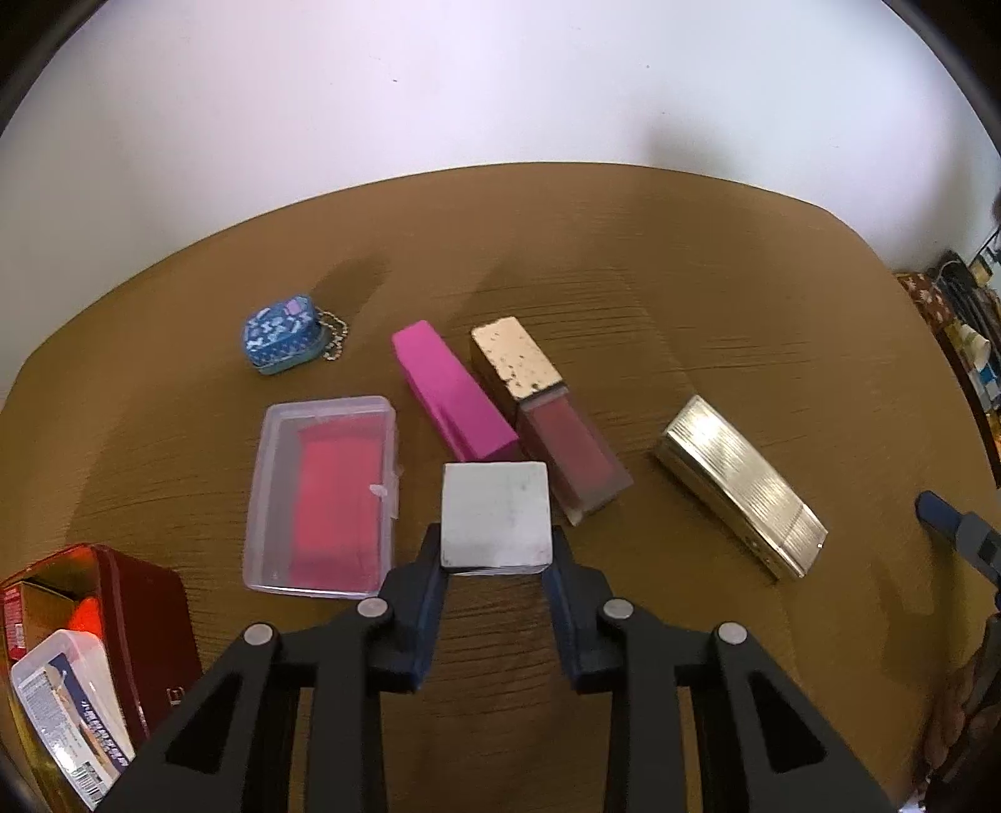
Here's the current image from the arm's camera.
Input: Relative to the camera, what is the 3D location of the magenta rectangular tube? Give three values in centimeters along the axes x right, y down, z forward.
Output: -1.6, -1.2, 13.3
